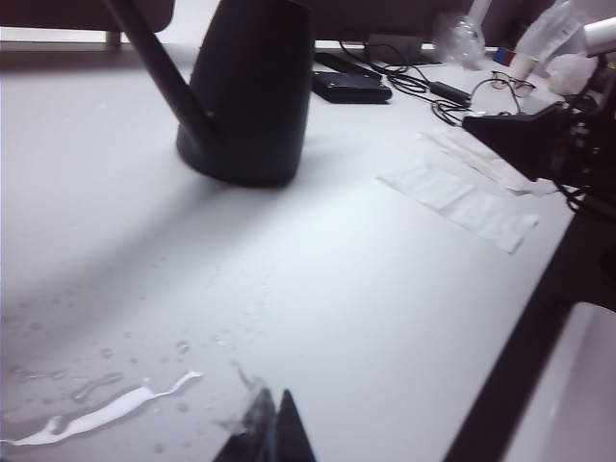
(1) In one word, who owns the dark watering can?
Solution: Unknown
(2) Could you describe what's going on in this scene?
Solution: A dark container with a long spout stands on a white tabletop, with liquid spilled in the foreground. Toward the back there are black cables, a small black box, crumpled clear plastic and a flat white sheet. Part of a dark robotic gripper also shows at the right edge.
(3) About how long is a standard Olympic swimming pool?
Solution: An Olympic swimming pool is 50 metres long.
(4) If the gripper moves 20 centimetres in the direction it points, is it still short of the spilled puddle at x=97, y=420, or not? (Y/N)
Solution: N
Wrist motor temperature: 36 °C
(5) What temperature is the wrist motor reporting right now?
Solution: It reads 36 °C.
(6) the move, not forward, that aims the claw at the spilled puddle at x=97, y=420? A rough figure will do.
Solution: 10 centimetres to the left / 11 centimetres down
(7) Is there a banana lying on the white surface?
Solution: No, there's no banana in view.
